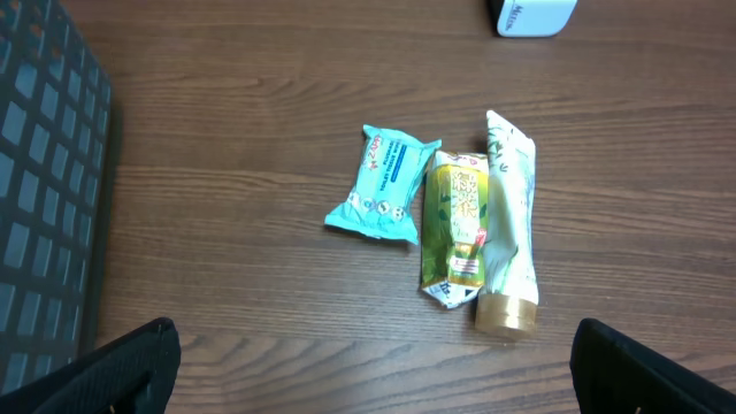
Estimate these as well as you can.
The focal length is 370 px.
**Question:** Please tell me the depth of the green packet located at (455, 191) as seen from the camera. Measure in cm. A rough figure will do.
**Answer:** 33 centimetres

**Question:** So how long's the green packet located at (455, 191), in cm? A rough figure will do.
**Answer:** 14 centimetres

